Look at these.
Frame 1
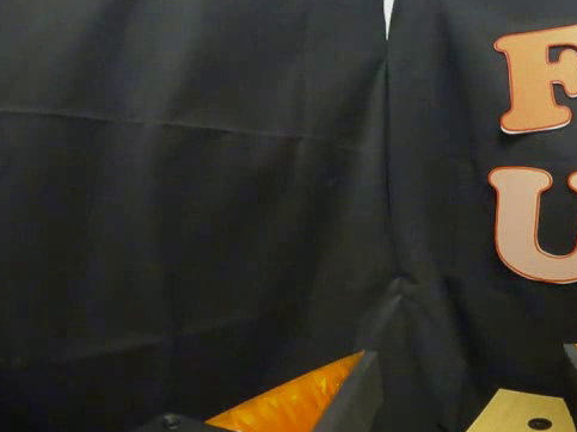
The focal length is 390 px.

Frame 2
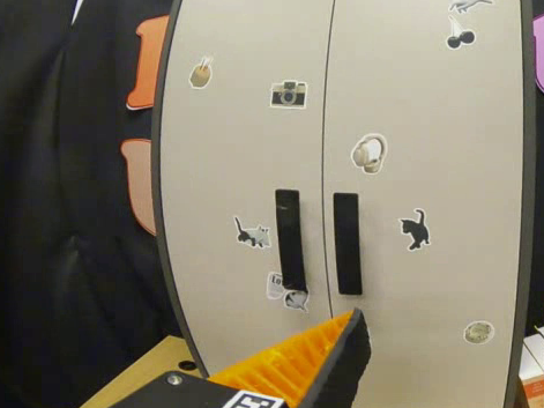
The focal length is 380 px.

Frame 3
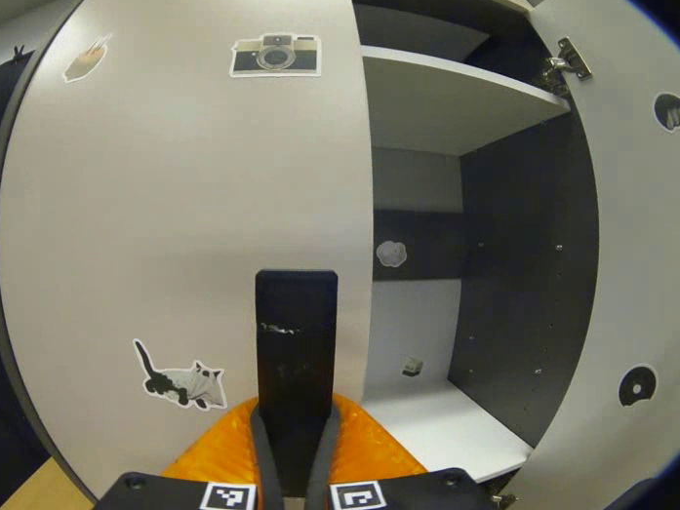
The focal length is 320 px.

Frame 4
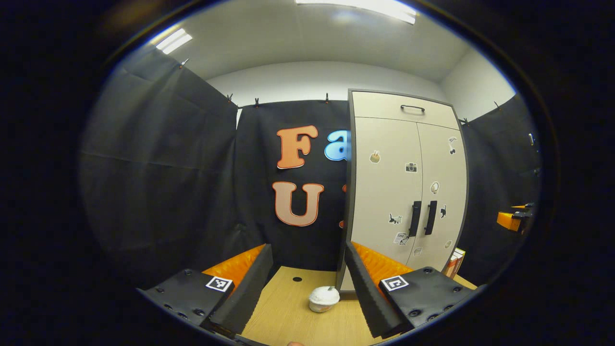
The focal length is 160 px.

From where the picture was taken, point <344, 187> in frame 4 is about 95 cm away.
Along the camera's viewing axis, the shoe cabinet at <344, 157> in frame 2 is 50 cm out.
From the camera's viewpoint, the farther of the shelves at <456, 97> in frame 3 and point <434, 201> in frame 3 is point <434, 201> in frame 3.
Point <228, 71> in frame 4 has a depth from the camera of 194 cm.
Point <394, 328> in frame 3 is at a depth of 49 cm.
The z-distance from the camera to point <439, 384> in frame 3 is 50 cm.
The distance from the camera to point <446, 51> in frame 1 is 95 cm.
